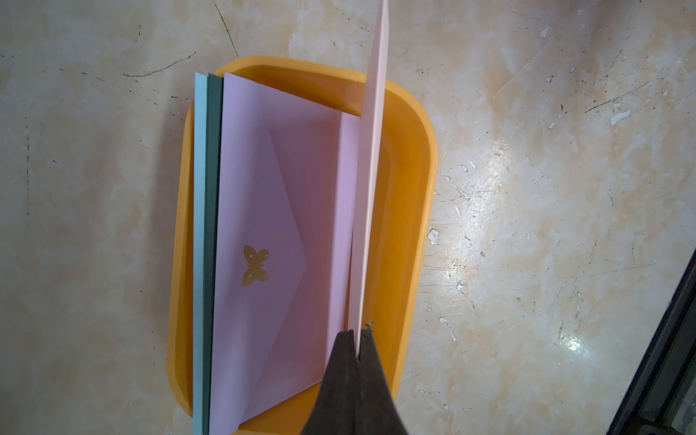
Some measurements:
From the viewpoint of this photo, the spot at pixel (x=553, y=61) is 22.4 centimetres away.
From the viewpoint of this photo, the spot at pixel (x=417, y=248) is 16.7 centimetres away.
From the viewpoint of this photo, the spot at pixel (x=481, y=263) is 24.0 centimetres away.
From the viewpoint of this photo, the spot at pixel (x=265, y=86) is 15.5 centimetres away.
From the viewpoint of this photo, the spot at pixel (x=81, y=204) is 21.6 centimetres away.
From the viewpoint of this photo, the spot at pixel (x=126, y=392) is 23.4 centimetres away.
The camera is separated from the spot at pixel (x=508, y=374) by 25.3 centimetres.
